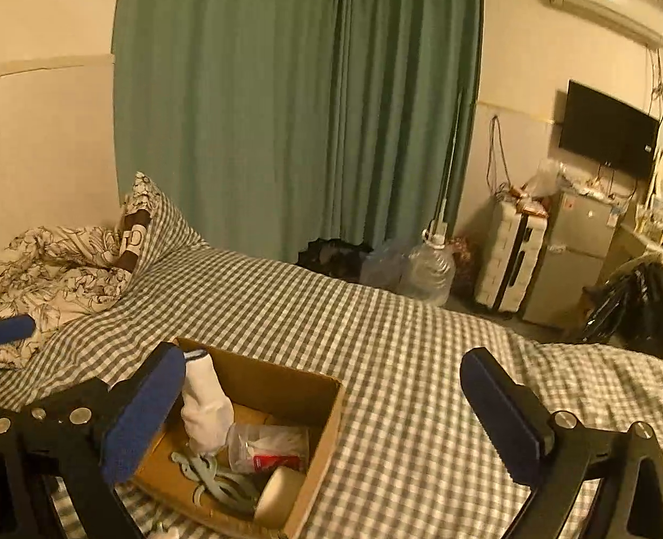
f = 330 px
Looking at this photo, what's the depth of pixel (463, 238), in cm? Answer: 199.7 centimeters, roughly.
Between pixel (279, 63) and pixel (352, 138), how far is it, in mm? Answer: It comes to 870 millimeters.
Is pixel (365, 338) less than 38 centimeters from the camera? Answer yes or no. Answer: No.
